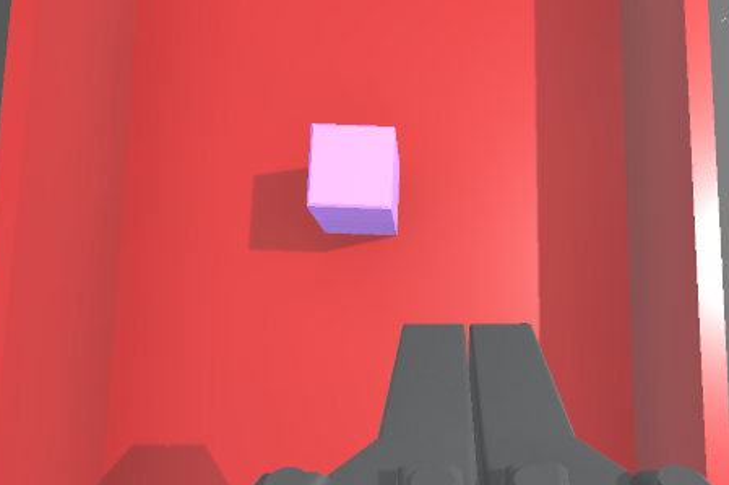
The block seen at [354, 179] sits 10 cm from the gripper's fingertips.
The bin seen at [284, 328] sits 13 cm from the gripper's fingertips.
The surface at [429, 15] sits 18 cm from the gripper's fingertips.
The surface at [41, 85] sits 15 cm from the gripper's fingertips.
